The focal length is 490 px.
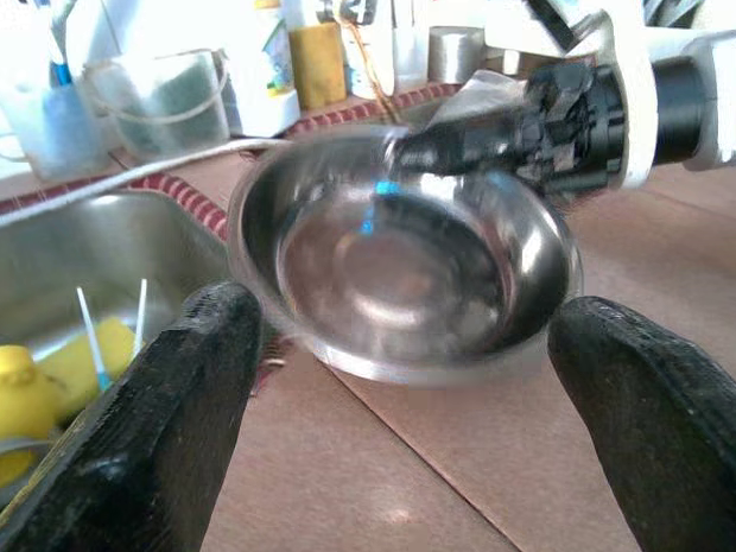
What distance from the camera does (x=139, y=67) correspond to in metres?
0.405

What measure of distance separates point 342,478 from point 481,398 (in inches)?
2.63

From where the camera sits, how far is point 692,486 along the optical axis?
6.2 cm

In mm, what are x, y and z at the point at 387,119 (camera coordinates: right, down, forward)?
(25, -204, 618)

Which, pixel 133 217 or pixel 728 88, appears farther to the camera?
pixel 133 217

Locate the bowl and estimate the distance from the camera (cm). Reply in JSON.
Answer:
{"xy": [406, 271], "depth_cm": 23.1}

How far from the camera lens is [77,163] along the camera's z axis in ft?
1.455

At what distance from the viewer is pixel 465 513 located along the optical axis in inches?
6.39

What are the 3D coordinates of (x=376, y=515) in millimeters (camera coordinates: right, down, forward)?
(3, 82, 164)

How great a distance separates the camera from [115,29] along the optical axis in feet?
1.550

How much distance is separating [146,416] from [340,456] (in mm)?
135

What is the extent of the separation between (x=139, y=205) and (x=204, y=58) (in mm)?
149

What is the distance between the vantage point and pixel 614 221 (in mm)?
324

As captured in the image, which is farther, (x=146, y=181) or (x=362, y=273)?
(x=146, y=181)

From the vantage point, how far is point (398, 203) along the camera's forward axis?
0.245m

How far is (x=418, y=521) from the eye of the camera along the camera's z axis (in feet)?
0.529

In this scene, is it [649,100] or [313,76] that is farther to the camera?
[313,76]

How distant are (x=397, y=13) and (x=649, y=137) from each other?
486 mm
